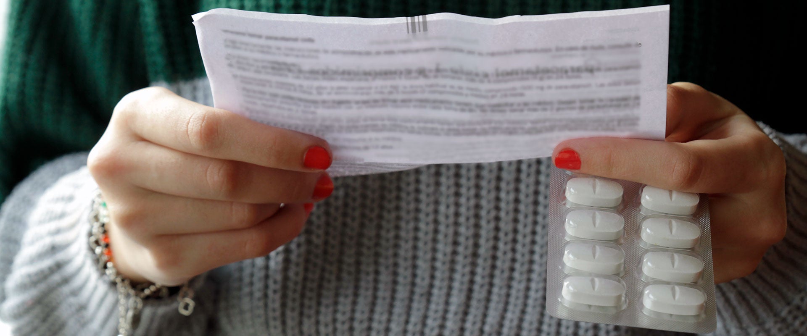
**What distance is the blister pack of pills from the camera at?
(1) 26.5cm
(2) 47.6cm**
1

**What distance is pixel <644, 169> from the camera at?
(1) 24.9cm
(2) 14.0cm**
1

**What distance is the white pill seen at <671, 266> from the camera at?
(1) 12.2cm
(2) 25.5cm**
2

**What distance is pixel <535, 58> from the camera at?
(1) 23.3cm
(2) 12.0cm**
1

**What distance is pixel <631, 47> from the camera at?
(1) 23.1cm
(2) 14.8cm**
1

